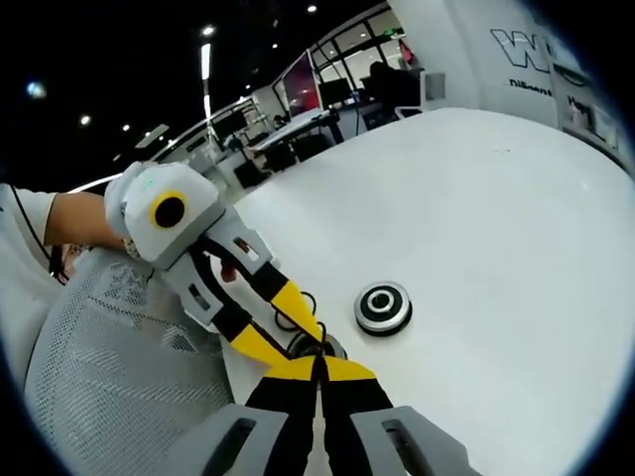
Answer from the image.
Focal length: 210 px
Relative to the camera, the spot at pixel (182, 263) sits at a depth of 6in.
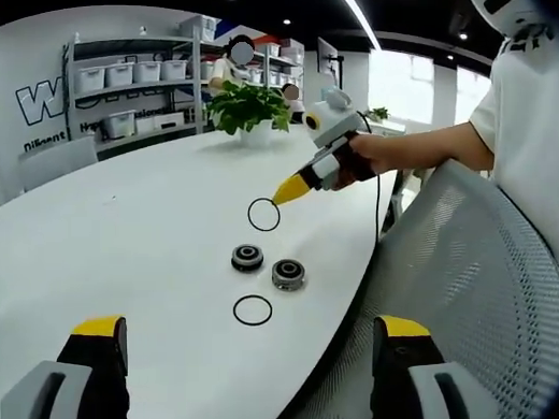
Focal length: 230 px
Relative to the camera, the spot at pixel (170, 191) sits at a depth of 21in.
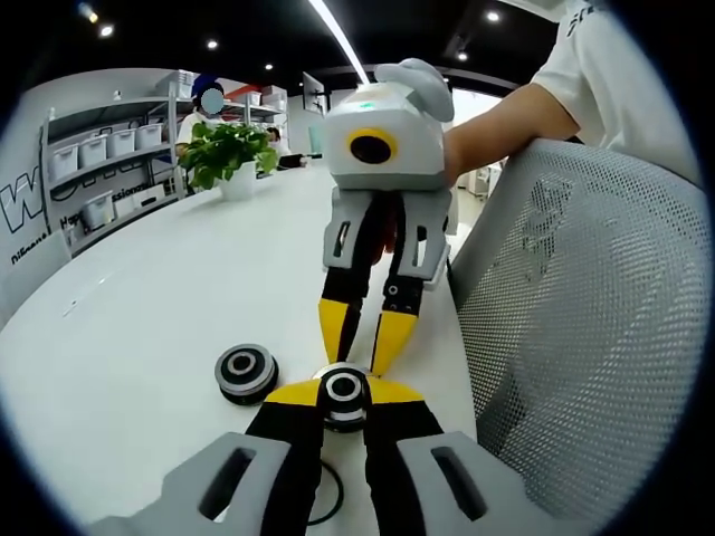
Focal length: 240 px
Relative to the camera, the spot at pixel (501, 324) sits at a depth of 7in.
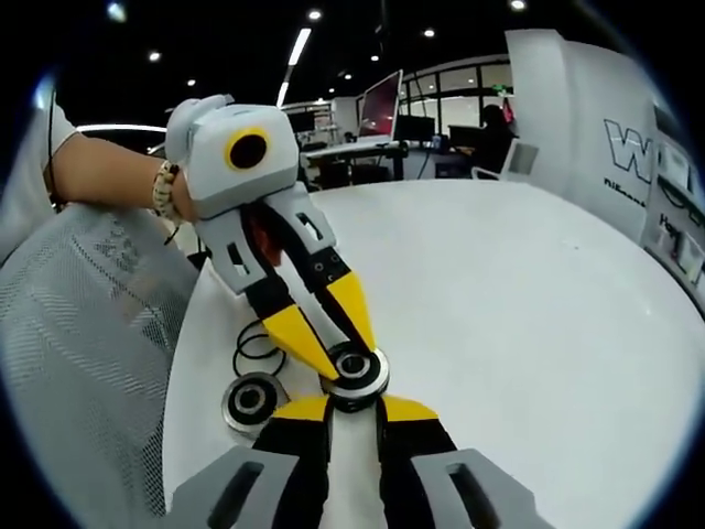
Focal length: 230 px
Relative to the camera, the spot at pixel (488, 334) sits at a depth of 6in.
